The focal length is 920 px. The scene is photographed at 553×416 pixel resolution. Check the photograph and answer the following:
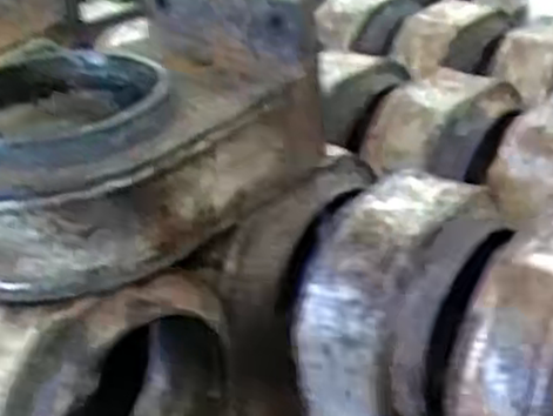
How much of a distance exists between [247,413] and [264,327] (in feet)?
0.324

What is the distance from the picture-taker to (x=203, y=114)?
2.289 ft

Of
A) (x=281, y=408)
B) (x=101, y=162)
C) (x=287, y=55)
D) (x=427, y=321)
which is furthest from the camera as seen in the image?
(x=281, y=408)

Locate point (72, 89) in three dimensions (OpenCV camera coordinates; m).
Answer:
(-0.167, -0.097, 0.786)

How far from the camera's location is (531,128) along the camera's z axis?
33.95 inches

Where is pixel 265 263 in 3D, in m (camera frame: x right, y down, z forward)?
(-0.009, 0.047, 0.783)

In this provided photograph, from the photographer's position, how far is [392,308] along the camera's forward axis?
0.685 metres

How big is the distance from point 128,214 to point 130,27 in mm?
548

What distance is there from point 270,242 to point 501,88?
1.228ft

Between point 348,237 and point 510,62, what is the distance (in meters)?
0.463

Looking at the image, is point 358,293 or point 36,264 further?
point 358,293

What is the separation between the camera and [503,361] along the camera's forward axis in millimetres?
618

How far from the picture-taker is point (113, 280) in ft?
2.142

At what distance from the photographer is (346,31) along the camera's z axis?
1265 millimetres

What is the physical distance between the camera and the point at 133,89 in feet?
2.510

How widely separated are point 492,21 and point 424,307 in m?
0.629

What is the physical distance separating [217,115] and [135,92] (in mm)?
99

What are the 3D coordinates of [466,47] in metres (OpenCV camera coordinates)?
(0.232, -0.195, 1.118)

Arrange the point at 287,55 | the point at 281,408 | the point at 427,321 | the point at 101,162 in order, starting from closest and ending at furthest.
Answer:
the point at 101,162 → the point at 427,321 → the point at 287,55 → the point at 281,408

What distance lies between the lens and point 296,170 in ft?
2.538

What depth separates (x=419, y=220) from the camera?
0.713 m

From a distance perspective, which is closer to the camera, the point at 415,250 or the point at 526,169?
the point at 415,250

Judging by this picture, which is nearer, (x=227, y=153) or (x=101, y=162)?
(x=101, y=162)
